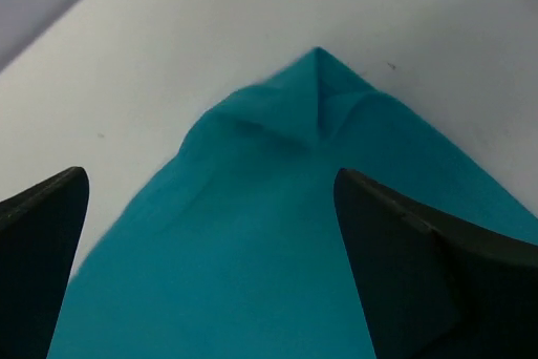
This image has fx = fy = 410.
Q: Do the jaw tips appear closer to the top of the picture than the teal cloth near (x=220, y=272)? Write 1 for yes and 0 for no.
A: 1
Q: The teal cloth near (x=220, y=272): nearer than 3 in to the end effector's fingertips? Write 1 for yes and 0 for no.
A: 0
